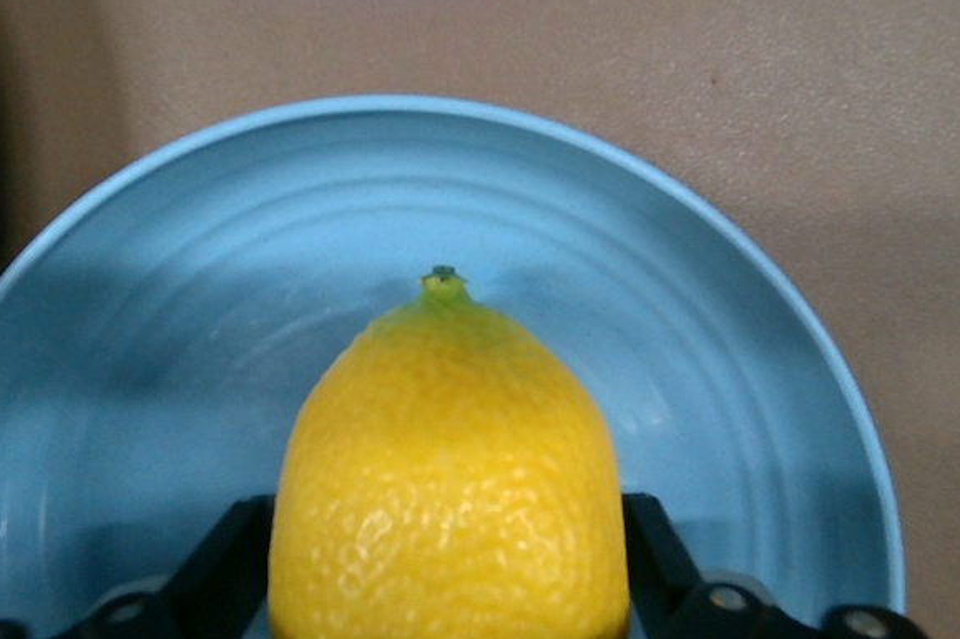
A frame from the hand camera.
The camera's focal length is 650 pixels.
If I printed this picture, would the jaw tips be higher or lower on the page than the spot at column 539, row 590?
higher

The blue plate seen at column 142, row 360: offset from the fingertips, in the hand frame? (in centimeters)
6.4 centimeters left, 4.5 centimeters up and 2.2 centimeters back

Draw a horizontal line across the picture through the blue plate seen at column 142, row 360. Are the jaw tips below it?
yes

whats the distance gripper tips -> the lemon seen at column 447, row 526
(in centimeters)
7.6 centimeters

